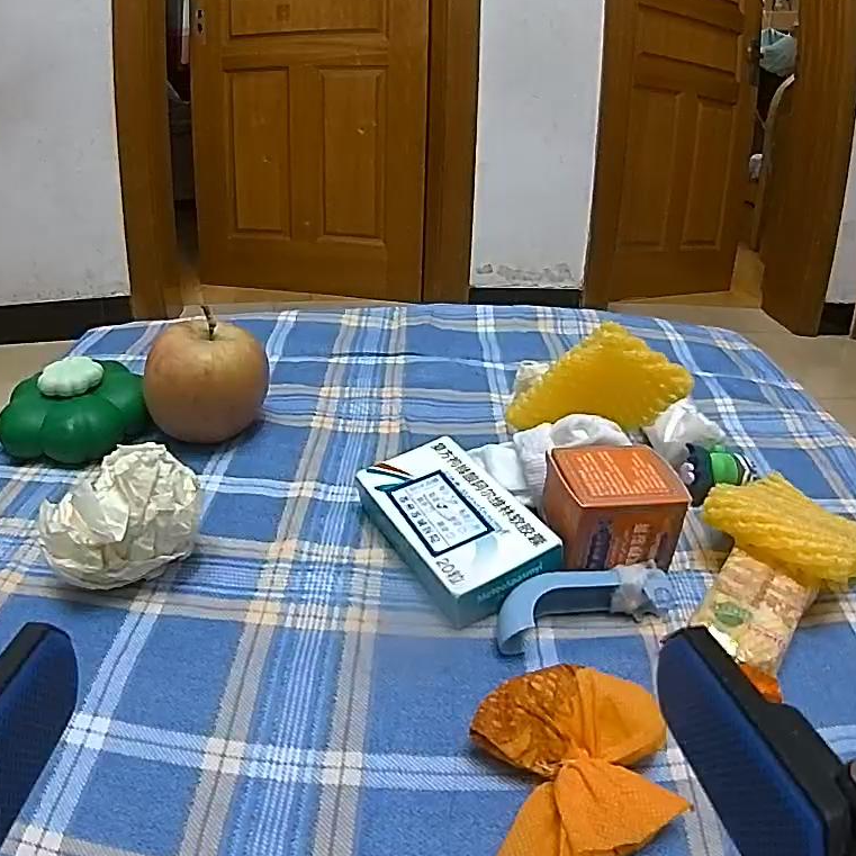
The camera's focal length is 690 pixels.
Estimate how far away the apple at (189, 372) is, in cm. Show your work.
Physical span: about 6.6 cm
Edges: (150, 349), (257, 413)
Apparent span = sqrt((257 - 150)^2 + (413 - 349)^2) = 125 px
Distance = focal length * physical span / apparent span = 690 * 6.6 / 125 = 36.4 cm
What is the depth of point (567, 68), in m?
1.677
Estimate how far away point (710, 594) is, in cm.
23.5
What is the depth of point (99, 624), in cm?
24.5
